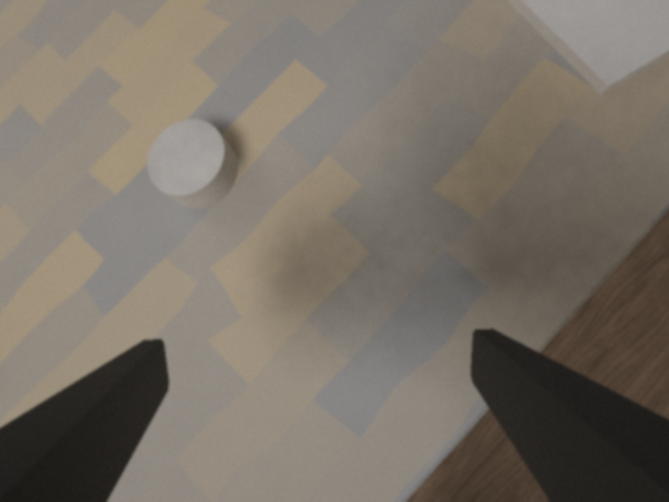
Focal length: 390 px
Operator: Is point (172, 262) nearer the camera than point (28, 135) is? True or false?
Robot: True.
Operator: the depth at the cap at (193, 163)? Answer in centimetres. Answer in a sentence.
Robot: It's about 19.8 cm away.
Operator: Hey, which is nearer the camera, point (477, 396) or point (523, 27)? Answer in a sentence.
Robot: The closer one is point (477, 396).
